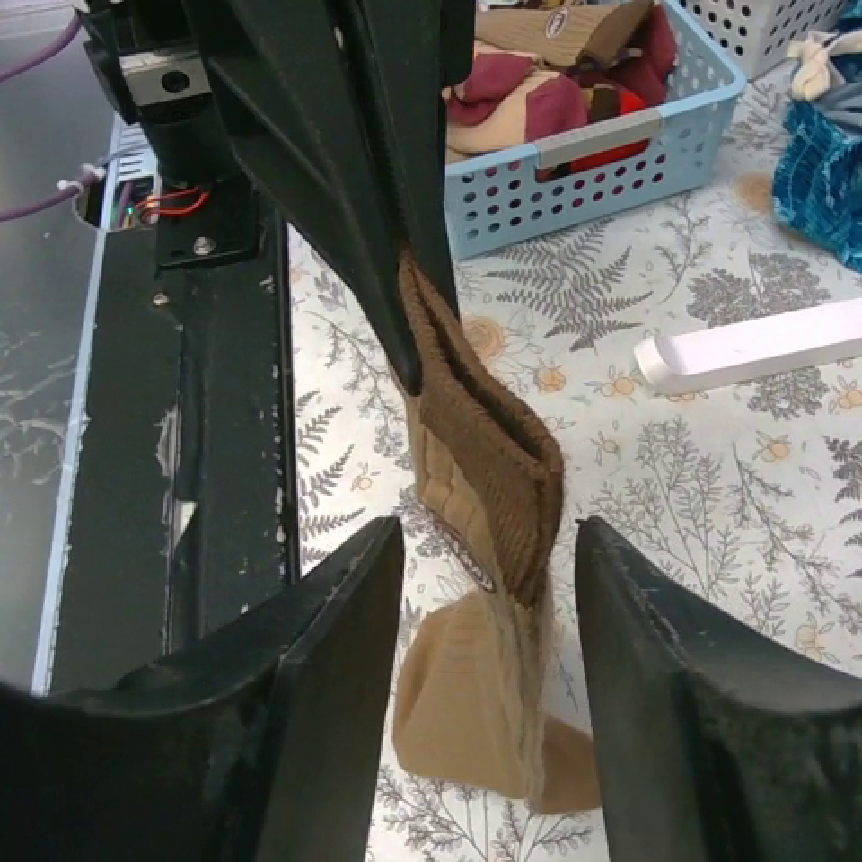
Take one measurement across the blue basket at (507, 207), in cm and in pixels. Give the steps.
Actual size: about 20.6 cm
Edge pixels: (471, 255), (730, 57)
Size in pixels = sqrt((730 - 471)^2 + (255 - 57)^2) = 326 px
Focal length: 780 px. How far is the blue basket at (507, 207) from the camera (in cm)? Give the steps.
Depth = focal length * actual size / size in pixels = 780 * 20.6 / 326 = 49.3 cm
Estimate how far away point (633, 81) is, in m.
0.55
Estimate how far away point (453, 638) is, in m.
0.36
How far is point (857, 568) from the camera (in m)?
0.39
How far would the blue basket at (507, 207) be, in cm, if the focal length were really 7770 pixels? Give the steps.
Depth = focal length * actual size / size in pixels = 7770 * 20.6 / 326 = 491.0 cm
